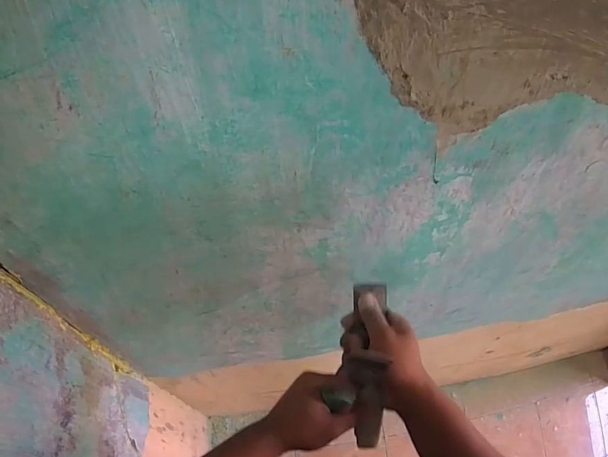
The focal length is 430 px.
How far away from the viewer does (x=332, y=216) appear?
418mm

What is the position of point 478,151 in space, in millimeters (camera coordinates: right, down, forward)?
(156, -71, 354)

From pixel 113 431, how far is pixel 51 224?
0.434 m

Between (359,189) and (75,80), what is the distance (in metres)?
0.254

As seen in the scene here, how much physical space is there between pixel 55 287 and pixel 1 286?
0.069 metres

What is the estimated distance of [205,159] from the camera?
32.4 centimetres

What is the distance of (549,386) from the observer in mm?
1284

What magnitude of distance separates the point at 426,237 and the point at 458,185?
9.5cm

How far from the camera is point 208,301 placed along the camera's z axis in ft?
1.755

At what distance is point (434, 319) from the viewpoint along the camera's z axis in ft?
2.323

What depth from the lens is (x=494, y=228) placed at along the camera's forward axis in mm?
480

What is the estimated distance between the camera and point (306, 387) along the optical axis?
41.2 centimetres

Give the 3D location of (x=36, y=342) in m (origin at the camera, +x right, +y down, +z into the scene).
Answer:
(-0.330, 0.134, 0.435)

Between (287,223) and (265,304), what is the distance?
191mm

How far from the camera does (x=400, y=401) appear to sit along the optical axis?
39.6 cm

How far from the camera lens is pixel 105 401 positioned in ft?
1.963

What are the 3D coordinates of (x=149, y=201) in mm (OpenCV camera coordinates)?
(-133, -25, 352)

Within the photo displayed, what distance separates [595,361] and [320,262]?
148.7cm
